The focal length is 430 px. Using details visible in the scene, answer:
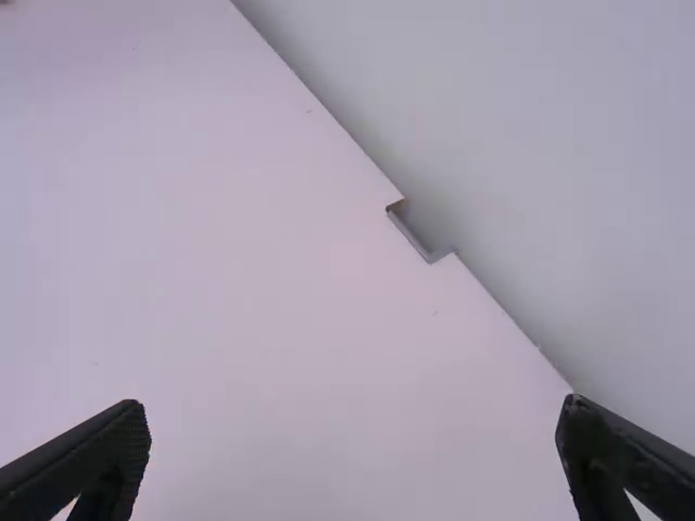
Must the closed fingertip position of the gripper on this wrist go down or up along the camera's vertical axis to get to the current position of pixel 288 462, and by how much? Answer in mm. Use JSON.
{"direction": "down", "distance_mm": 78}

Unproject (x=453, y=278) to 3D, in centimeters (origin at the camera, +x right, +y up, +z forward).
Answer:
(8.8, -1.1, 36.0)

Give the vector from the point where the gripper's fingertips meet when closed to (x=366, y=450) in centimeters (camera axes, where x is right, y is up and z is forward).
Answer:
(1.0, -7.9, 16.5)

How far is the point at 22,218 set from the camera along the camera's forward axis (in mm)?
269

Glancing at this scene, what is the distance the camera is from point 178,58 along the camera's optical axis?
1.298ft

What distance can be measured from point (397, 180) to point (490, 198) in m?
0.102

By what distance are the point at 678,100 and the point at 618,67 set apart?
38 mm

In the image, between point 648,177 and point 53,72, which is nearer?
point 648,177

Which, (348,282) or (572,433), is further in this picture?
(348,282)

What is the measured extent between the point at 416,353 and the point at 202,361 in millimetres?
147

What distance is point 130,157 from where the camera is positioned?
320 millimetres

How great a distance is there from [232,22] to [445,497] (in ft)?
1.593

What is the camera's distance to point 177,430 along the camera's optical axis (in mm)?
234

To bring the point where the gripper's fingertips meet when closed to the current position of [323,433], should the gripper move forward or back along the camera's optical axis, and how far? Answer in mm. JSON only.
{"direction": "forward", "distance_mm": 163}

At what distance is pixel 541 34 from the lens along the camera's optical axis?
0.274 m

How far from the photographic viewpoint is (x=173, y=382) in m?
0.246

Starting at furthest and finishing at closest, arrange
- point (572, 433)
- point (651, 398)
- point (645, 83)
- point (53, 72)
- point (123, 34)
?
point (123, 34) > point (53, 72) > point (651, 398) > point (645, 83) > point (572, 433)

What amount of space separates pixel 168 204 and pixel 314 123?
0.551 ft

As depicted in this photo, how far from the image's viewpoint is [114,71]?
0.361 m

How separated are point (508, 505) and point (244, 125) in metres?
0.355

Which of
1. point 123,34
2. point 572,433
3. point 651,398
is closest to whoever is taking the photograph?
point 572,433

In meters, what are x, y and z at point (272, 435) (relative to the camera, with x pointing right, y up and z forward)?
(-0.045, -0.100, 0.248)

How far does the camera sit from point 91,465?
75 mm

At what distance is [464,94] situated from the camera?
0.333 meters

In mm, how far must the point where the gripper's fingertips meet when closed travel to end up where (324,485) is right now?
174

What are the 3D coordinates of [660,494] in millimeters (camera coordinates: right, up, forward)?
(47, -35, 64)
